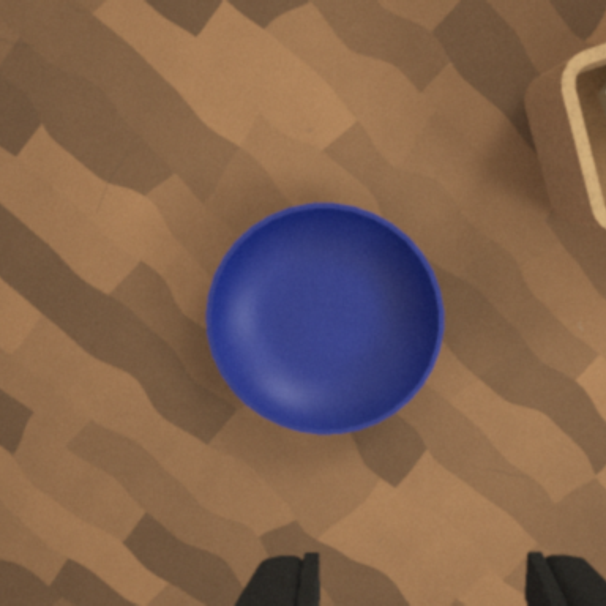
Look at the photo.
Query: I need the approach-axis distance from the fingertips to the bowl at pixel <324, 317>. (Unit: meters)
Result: Roughly 0.277 m ahead of the tips.
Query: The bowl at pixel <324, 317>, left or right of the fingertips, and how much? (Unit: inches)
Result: Roughly 1.3 in to the left for the bowl at pixel <324, 317>.
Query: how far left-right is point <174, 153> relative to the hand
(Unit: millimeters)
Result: That's 117 mm to the left.
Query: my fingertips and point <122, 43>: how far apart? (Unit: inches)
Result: It's 13.5 in.
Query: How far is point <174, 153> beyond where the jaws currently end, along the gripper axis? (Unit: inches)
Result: Around 11.0 in forward.
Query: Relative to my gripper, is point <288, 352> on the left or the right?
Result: From what I can see, left.
